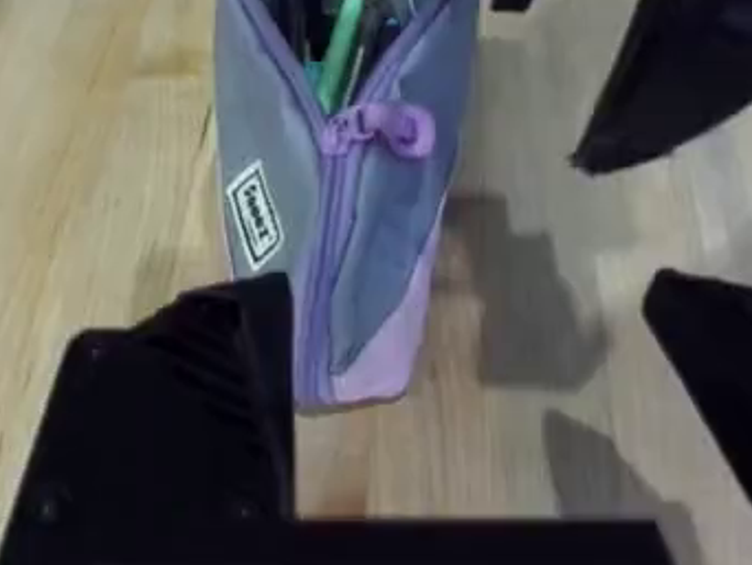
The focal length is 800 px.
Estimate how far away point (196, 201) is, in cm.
37.6
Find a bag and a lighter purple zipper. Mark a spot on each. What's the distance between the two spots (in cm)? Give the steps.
Bag: at (335, 176), depth ≈ 27.2 cm
Lighter purple zipper: at (335, 130), depth ≈ 27.2 cm
Difference across the image ≈ 1.6 cm
Depth difference = 27.2 - 27.2 = 0.0 cm
Straight-line distance = sqrt(difference across the image^2 + depth difference^2) = sqrt(1.6^2 + 0.0^2) = 1.6 cm
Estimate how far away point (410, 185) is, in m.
0.309
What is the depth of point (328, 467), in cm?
30.4
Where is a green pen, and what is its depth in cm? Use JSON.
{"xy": [350, 9], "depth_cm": 38.1}
